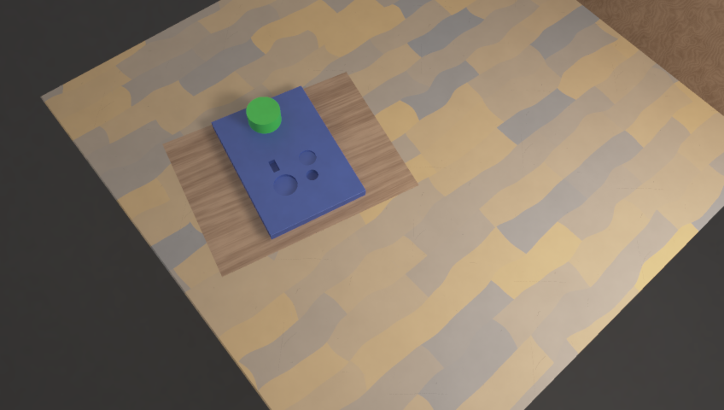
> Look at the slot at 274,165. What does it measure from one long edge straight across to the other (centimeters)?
1.0 cm
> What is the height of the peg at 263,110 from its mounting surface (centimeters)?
2.5 cm
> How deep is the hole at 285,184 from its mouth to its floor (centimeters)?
0.6 cm
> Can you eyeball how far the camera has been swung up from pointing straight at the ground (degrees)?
25 deg
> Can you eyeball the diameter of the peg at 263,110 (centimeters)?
5.3 cm
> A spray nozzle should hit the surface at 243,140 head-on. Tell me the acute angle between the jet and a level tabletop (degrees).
90 deg
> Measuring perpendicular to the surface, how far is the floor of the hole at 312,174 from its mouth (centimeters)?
0.9 cm
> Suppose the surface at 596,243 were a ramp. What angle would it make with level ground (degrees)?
0 deg
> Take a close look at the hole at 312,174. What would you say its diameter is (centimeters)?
1.9 cm
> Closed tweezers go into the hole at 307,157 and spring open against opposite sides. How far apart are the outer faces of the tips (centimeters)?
2.7 cm
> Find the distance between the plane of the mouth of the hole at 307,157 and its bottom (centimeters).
0.4 cm
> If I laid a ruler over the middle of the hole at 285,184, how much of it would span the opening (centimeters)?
3.6 cm
